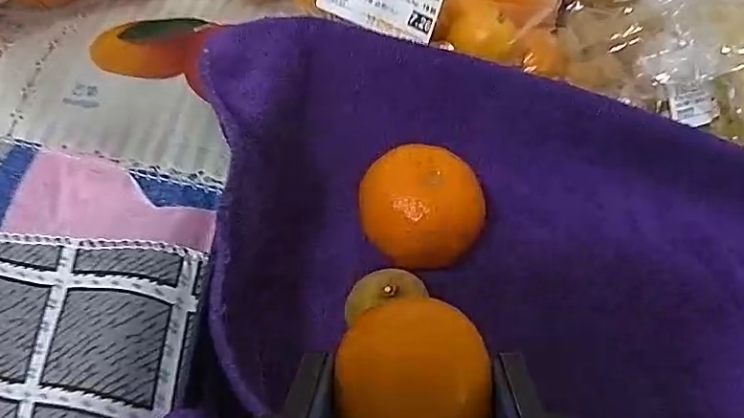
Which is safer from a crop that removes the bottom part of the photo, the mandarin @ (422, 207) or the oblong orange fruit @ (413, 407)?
The mandarin
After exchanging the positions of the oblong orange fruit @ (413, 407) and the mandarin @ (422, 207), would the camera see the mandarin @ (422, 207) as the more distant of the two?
No
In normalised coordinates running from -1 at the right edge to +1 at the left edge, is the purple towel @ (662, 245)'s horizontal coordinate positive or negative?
Negative
